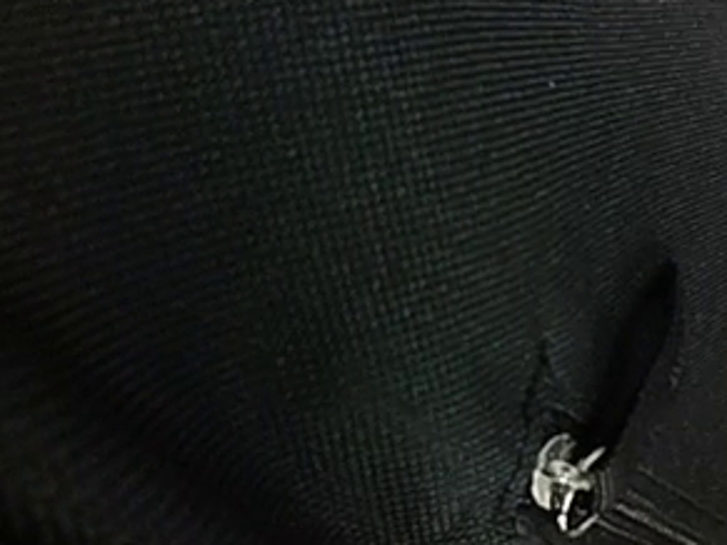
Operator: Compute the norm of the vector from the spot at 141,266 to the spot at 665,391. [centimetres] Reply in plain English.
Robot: Straight-line distance, the spot at 141,266 to the spot at 665,391: 9.7 centimetres.
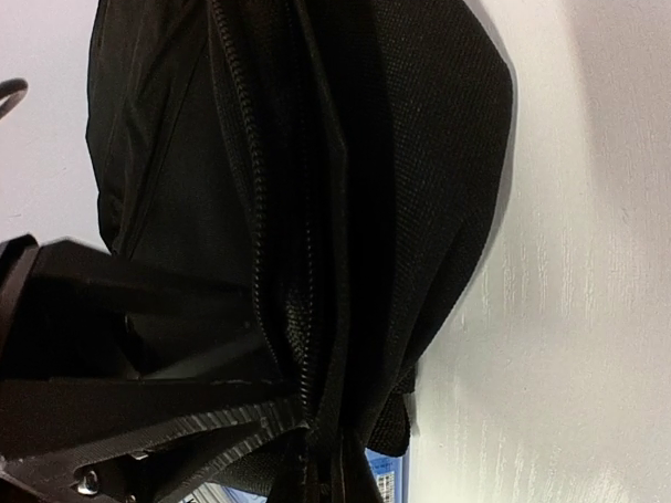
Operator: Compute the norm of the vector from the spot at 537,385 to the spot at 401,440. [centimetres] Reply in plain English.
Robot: Straight-line distance, the spot at 537,385 to the spot at 401,440: 5.4 centimetres.
